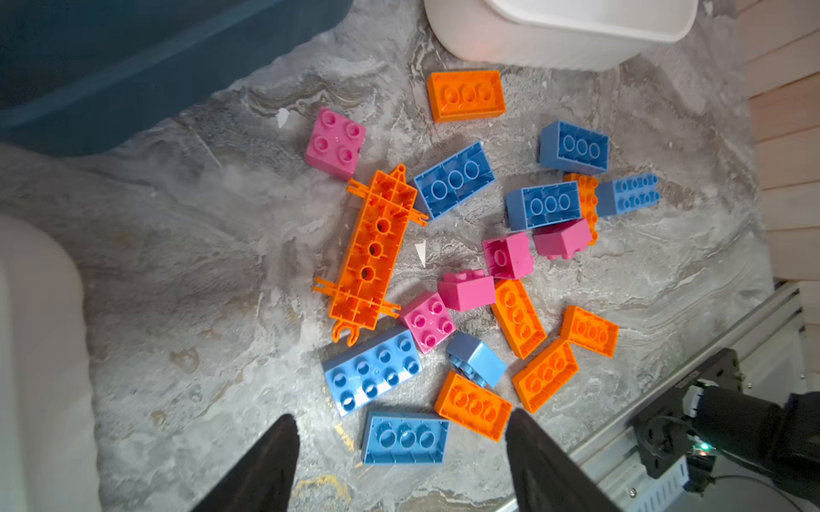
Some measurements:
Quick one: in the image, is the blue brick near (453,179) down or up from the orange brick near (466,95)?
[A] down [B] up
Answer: [A] down
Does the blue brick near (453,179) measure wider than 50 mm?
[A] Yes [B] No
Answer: [B] No
